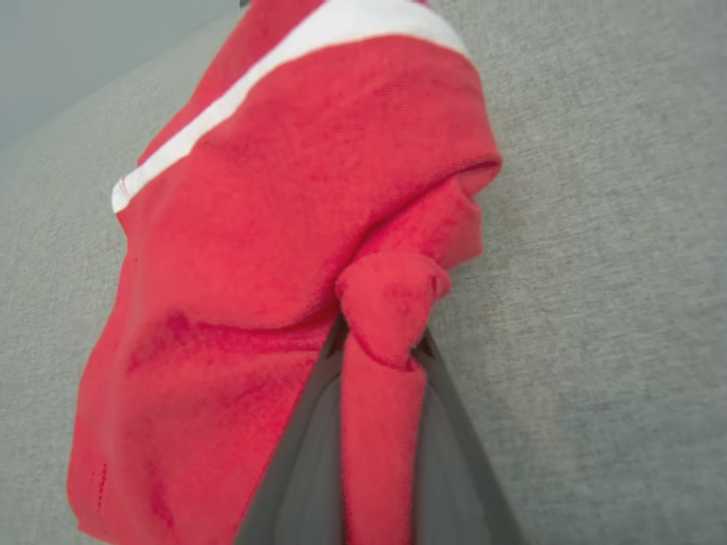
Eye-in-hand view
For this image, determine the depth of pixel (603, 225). Maybe 12.2cm.
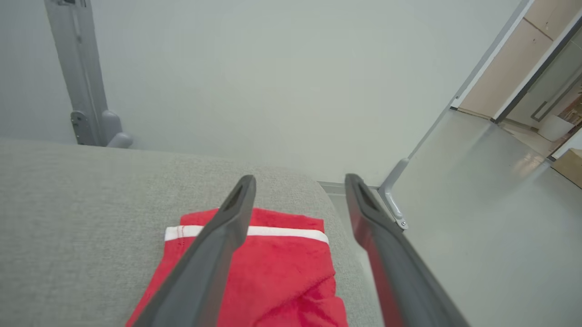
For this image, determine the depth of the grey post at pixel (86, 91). Maybe 51.1cm.
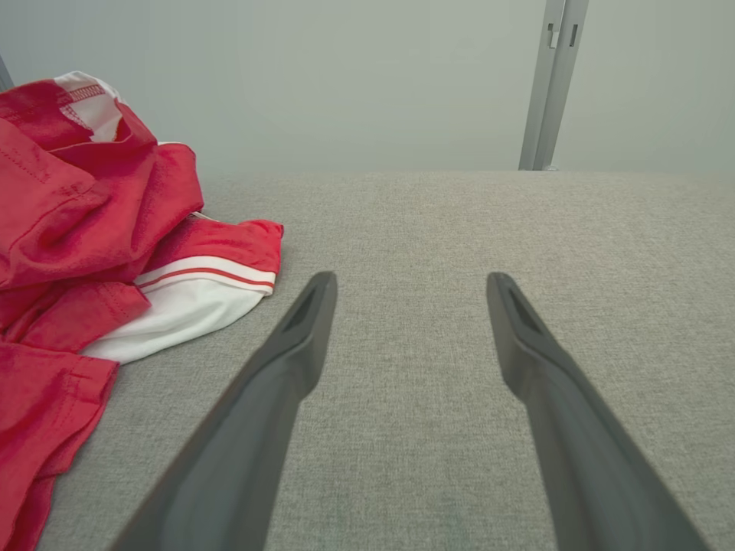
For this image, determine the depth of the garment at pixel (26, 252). Maybe 18.8cm.
